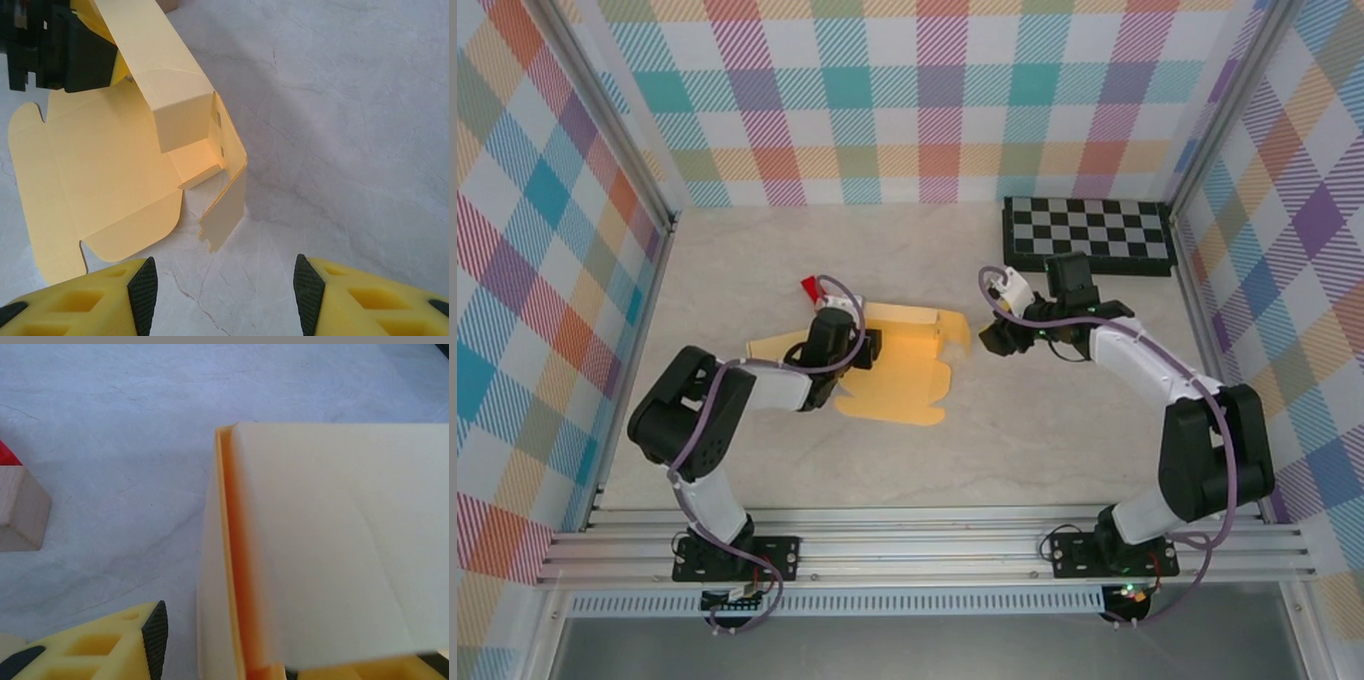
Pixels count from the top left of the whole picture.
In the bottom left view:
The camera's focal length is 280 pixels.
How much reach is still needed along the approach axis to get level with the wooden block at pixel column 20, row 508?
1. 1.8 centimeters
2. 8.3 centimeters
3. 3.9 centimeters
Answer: 3
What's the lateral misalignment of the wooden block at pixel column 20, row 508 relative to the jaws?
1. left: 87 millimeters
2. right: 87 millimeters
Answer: 1
